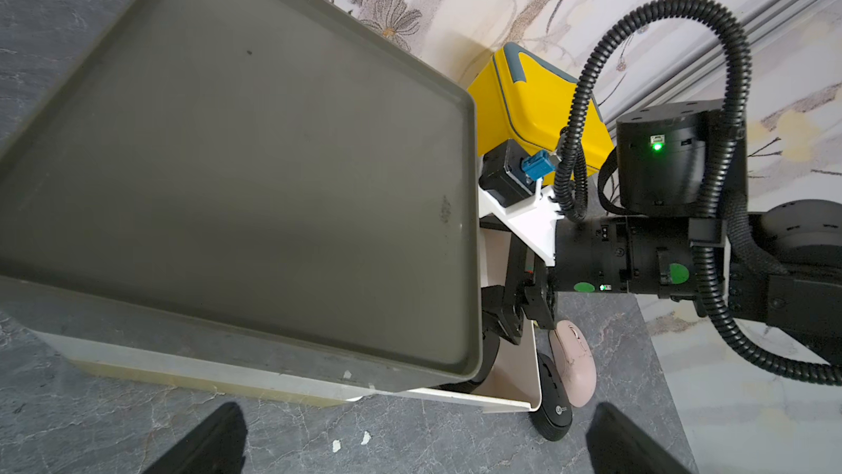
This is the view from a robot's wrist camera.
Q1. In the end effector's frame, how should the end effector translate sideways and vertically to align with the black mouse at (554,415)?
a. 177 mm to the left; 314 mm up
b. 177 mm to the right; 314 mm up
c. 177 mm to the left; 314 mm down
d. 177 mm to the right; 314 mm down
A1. d

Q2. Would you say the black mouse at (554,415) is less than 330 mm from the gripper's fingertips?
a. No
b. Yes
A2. a

